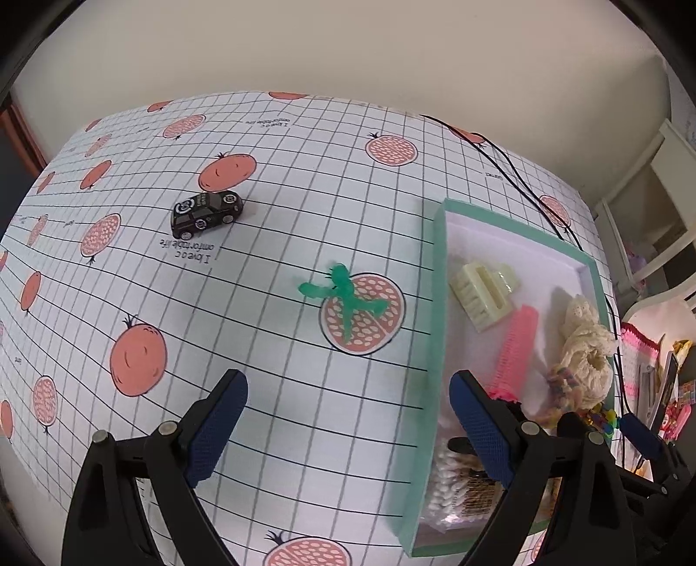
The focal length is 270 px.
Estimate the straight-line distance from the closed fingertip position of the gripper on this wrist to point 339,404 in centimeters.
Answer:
6.4

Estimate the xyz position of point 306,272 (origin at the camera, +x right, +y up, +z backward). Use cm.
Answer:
(-3.3, 2.2, -21.8)

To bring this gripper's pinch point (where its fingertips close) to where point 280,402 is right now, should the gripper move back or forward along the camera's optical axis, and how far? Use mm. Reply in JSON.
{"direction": "forward", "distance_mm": 46}

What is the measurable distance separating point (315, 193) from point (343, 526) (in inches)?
11.53

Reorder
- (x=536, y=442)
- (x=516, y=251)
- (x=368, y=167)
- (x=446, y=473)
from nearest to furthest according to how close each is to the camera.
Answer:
1. (x=536, y=442)
2. (x=446, y=473)
3. (x=516, y=251)
4. (x=368, y=167)

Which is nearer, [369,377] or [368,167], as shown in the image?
[369,377]

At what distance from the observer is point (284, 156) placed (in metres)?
0.273

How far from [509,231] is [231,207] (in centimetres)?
27.9

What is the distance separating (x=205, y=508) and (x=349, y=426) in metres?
0.135

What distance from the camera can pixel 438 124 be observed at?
33.3 cm

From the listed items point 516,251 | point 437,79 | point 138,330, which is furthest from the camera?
point 437,79

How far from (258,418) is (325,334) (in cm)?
8.0

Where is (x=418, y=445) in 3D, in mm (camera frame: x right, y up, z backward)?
(52, -106, -169)

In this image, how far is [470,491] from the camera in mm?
128

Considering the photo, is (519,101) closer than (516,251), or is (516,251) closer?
(516,251)

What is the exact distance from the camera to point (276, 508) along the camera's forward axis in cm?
14.4

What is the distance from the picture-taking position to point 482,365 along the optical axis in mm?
197

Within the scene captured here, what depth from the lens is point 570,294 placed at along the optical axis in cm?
23.5

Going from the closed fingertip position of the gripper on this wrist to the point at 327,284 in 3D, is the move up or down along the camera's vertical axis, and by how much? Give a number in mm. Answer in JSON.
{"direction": "up", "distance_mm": 46}

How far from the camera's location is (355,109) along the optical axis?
1.076 feet

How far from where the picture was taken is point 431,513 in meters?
0.126

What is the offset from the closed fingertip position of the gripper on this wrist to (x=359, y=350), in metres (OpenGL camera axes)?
(0.010, -0.003, -0.066)

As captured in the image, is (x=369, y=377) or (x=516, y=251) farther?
(x=516, y=251)

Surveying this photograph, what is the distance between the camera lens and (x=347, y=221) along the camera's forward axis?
24.2cm

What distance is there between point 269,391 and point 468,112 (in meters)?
0.493

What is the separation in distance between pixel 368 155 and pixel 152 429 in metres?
0.355

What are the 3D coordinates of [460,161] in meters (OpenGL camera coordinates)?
(0.154, 0.185, -0.302)
